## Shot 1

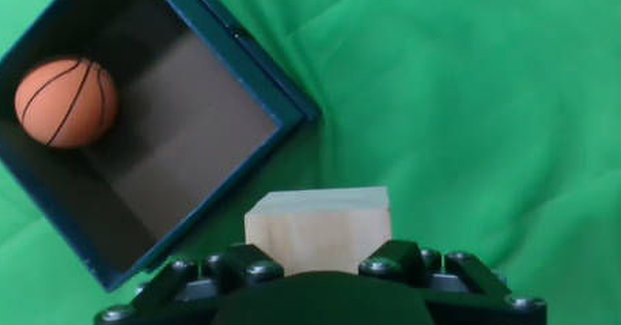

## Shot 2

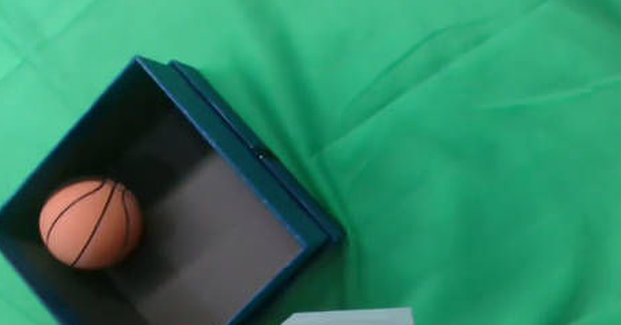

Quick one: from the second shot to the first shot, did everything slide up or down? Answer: up
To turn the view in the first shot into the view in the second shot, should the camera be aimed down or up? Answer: up
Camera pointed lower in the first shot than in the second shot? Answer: yes
